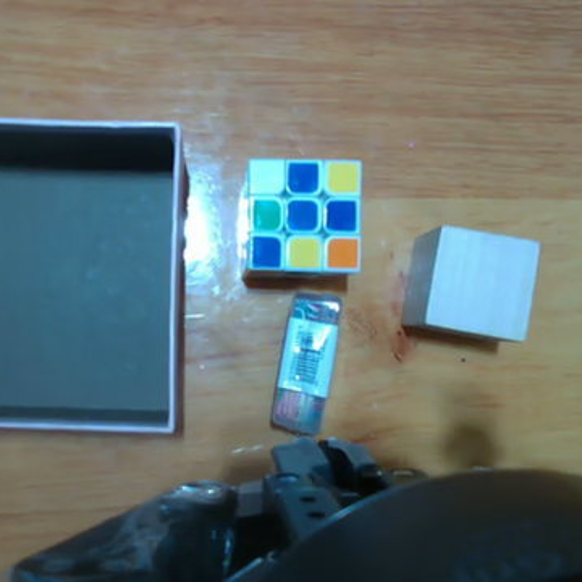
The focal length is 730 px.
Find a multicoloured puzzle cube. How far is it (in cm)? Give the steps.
Location: (303, 191)
Opposite edges: (303, 160), (303, 274)
Apparent size = 274 - 160 = 114 px
Actual size ~ 5.6 cm
Depth = focal length * actual size / apparent size = 730 * 5.6 / 114 = 35.9 cm
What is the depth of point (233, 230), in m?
0.414
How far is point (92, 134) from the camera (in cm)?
36.2
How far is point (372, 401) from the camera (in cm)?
40.8
